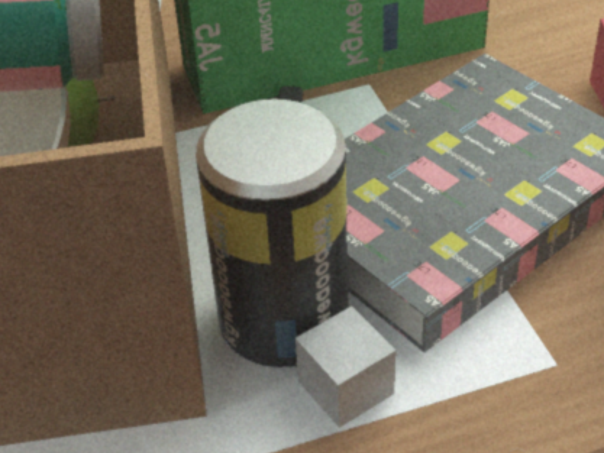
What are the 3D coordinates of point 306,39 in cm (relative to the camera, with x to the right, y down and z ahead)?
(0.3, -11.6, 66.5)

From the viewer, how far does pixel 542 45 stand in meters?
0.72

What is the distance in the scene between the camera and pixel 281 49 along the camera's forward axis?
0.66 m

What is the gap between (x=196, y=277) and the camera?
1.905 feet

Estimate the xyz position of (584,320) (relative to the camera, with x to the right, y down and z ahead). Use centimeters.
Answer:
(14.0, 4.7, 55.1)

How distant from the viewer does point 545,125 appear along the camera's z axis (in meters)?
0.62

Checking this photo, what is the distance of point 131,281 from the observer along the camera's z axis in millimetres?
445

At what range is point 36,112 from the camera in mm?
579

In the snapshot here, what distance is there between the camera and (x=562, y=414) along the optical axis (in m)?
0.51

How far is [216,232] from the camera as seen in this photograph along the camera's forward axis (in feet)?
1.58

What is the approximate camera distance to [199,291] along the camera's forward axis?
1.880ft
